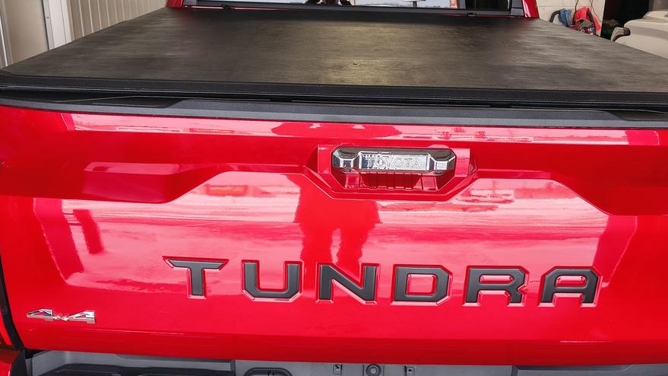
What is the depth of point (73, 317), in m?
1.570
